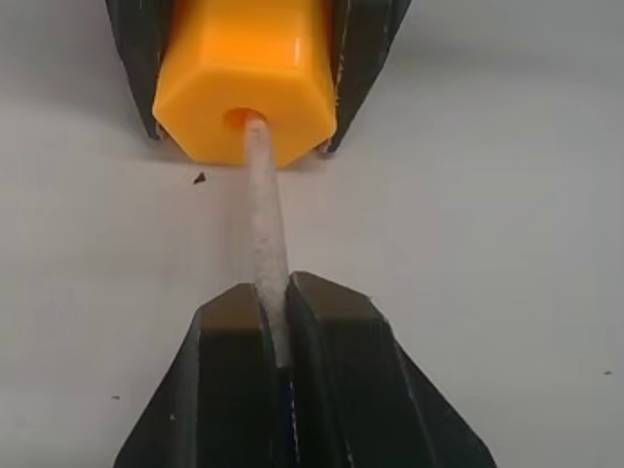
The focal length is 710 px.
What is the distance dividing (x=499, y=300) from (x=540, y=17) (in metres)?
0.07

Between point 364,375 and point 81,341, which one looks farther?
point 81,341

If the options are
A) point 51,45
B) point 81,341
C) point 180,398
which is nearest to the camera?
point 180,398

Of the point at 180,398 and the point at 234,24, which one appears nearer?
the point at 180,398

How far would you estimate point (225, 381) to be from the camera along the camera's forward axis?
0.229ft

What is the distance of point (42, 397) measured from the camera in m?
0.10

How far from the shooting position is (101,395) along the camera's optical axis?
10.7cm

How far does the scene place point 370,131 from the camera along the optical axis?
0.452 feet

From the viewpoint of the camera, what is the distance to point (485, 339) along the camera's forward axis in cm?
12.1

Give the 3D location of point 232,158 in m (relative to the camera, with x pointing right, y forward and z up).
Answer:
(-0.015, 0.128, 0.014)

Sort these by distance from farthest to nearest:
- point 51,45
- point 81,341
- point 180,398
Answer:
point 51,45
point 81,341
point 180,398

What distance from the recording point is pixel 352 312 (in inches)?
3.24

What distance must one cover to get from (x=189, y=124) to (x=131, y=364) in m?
0.04

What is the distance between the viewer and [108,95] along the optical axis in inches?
5.26

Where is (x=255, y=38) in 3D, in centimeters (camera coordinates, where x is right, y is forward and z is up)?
(-0.9, 11.1, 3.1)

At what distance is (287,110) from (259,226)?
0.02 meters

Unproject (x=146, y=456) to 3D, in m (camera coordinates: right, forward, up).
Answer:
(-0.016, 0.066, -0.021)

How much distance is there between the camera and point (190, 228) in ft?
0.40

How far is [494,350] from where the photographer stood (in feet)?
0.40

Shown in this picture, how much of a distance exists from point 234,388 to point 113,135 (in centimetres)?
7.5

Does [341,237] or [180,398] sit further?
[341,237]

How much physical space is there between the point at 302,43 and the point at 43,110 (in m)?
0.05
